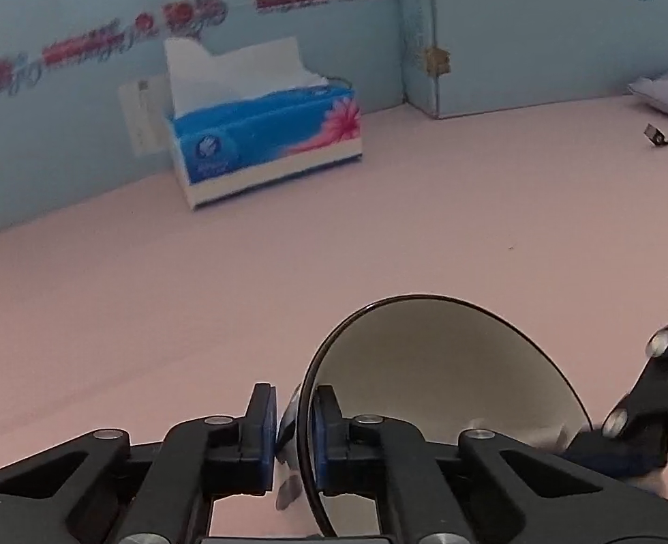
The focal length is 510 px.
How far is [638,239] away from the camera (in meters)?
0.314

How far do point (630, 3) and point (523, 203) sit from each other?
1.240 feet

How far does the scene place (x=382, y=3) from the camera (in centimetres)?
47.5

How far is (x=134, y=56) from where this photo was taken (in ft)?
1.319

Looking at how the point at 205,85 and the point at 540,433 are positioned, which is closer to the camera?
the point at 540,433

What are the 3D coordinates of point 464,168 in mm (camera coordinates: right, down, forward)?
(110, -86, 413)

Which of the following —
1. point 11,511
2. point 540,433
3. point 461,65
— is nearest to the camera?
point 11,511

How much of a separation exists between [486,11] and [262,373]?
41.4 cm

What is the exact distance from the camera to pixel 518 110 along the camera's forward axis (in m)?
0.514

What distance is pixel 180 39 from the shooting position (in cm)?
38.3

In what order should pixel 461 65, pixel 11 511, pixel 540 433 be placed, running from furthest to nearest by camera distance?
pixel 461 65
pixel 540 433
pixel 11 511

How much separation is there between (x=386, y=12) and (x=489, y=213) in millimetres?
267

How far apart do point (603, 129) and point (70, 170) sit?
21.04 inches

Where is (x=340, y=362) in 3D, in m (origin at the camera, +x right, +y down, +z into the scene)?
(0.002, 0.030, 0.170)

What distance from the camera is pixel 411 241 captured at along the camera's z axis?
1.099 ft

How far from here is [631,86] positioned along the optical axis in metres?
0.514

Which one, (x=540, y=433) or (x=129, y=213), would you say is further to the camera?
(x=129, y=213)

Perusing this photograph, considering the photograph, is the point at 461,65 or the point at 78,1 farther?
the point at 461,65

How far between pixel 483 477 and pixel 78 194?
458mm

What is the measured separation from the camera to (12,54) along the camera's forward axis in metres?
0.347

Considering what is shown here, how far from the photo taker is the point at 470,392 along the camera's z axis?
190 mm

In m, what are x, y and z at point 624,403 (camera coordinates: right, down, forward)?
(0.087, 0.038, 0.131)

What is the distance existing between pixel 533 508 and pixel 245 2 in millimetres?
468
